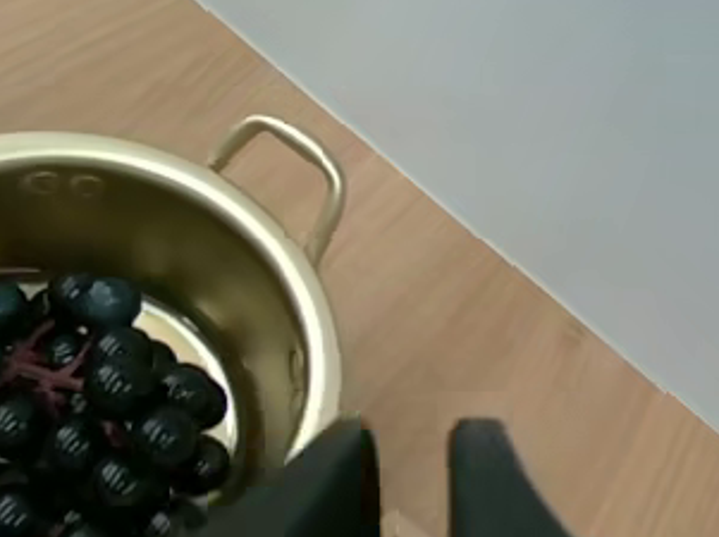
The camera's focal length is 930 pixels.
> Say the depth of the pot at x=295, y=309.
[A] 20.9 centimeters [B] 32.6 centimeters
B
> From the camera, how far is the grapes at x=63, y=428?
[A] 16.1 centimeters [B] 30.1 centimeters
B
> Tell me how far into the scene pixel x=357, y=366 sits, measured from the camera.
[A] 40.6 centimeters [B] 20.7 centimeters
A
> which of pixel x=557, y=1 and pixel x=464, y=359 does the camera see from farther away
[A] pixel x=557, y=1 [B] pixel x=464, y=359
B
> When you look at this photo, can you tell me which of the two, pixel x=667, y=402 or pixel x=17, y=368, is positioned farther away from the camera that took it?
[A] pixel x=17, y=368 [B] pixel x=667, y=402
B
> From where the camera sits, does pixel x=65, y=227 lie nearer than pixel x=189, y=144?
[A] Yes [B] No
A
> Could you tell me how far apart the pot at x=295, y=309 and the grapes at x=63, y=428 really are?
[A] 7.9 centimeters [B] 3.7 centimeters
A
